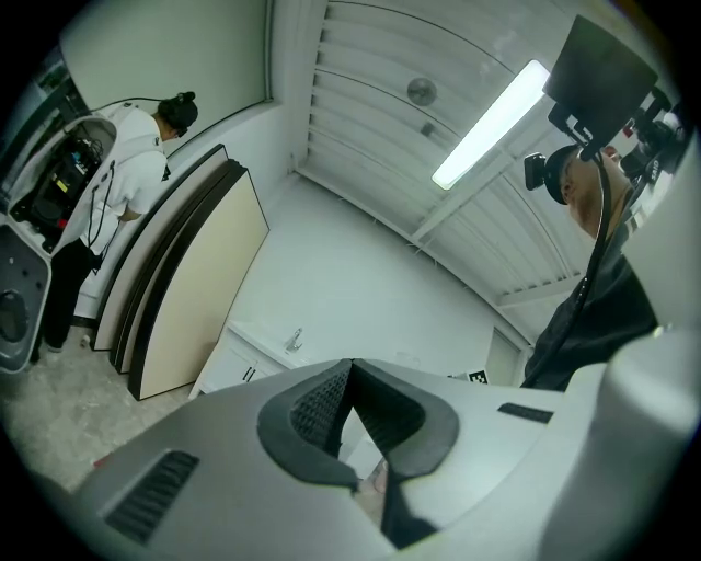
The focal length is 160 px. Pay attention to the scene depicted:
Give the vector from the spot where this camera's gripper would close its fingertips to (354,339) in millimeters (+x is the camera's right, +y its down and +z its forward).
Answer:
(33, 611, 1704)

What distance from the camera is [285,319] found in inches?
66.61

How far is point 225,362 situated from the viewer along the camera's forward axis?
104.5 centimetres

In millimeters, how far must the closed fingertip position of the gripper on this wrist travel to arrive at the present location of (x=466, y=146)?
1479

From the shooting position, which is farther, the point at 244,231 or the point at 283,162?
the point at 283,162

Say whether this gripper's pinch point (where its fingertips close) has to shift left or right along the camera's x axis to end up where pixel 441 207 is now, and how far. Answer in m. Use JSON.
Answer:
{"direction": "right", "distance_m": 0.970}

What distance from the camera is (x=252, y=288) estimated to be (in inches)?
66.38

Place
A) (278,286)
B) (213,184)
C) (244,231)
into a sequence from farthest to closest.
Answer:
(278,286) > (244,231) > (213,184)

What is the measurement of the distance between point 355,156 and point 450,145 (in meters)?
1.09

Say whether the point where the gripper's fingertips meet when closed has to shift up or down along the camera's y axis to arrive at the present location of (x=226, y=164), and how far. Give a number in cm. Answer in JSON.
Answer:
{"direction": "up", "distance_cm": 100.7}

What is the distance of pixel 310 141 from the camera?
71.24 inches

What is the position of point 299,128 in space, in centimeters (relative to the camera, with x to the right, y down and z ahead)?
(-62.4, -185.4, 156.2)

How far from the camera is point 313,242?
2008 millimetres

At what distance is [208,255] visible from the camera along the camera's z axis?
1.01 metres

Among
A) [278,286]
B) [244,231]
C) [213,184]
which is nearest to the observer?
[213,184]

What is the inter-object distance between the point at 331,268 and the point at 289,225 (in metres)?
0.79

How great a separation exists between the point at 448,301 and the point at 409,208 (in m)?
1.47

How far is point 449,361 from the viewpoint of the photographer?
2.02 m

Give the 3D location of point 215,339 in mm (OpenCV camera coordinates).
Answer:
(-1380, 600, 1366)

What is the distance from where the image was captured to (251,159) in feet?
4.43

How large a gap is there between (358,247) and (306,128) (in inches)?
66.63

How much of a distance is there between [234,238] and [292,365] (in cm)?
117.9

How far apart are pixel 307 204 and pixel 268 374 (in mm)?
2054

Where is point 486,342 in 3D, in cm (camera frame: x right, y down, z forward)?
(233.7, 106.9, 228.9)

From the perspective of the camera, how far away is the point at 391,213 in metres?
2.17

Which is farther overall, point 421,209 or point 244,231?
point 421,209
